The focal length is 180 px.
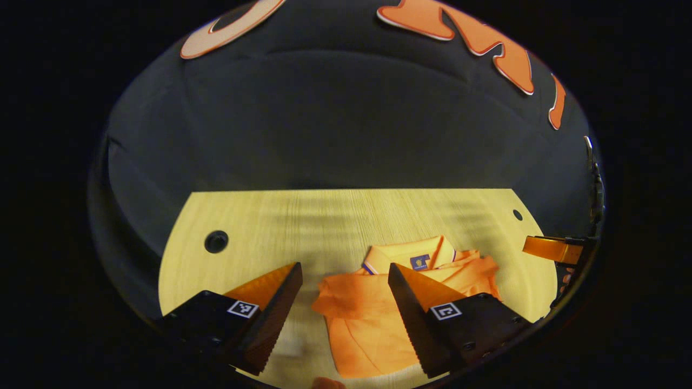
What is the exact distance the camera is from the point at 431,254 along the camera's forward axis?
0.879 ft

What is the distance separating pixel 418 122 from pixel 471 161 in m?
0.213

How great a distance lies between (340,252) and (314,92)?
273mm

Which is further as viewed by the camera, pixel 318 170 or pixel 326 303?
pixel 318 170

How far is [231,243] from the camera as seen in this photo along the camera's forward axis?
10.13 inches

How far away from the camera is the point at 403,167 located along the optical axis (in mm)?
328

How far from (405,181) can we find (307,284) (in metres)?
0.307

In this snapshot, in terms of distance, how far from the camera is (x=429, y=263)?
0.257 meters

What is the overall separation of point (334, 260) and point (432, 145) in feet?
0.934

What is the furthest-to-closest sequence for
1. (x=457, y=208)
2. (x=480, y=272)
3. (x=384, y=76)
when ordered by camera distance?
(x=457, y=208), (x=480, y=272), (x=384, y=76)

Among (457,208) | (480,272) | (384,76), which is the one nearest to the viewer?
(384,76)

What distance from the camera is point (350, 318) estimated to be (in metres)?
0.188

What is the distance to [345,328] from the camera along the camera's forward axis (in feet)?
0.570

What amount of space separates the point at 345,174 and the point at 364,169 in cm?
3.7

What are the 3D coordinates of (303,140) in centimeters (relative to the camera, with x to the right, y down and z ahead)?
(-6.7, -10.3, 25.0)

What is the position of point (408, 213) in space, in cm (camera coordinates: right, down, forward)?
(13.3, 3.7, 34.6)

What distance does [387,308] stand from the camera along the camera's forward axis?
200mm

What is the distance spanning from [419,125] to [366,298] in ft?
1.028

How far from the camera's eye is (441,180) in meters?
0.377

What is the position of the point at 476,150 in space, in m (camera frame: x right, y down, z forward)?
(0.297, -0.124, 0.300)

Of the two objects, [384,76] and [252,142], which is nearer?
[384,76]

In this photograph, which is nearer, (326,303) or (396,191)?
(326,303)

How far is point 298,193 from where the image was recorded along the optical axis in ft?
1.186
